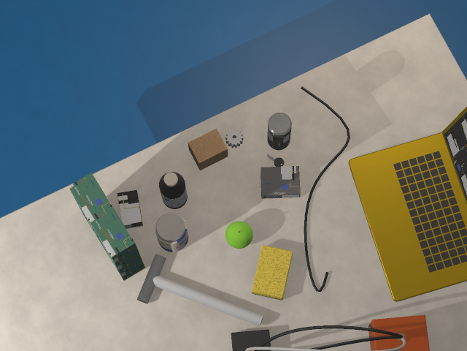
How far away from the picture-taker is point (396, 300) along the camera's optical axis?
3.088 metres

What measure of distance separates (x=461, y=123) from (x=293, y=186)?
40.4 centimetres

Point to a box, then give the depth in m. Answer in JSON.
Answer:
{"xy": [130, 209], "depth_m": 3.119}

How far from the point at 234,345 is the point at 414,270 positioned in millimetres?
441

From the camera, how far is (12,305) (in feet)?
10.190

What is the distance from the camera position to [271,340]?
2.985 metres

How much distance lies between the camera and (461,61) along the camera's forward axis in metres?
4.157

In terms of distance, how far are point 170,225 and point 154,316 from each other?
0.222m

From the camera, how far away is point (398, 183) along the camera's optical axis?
10.346 ft

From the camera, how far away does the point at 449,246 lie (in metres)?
3.115

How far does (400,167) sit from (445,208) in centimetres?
13.8

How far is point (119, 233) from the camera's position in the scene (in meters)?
2.854

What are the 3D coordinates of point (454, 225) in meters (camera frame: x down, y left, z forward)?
(0.114, -0.502, 3.127)

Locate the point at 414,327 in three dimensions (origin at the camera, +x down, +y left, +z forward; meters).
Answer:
(0.327, -0.390, 2.970)

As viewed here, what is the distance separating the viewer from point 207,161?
3.139m

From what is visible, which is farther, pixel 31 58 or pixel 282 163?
pixel 31 58

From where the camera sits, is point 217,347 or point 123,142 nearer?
point 217,347
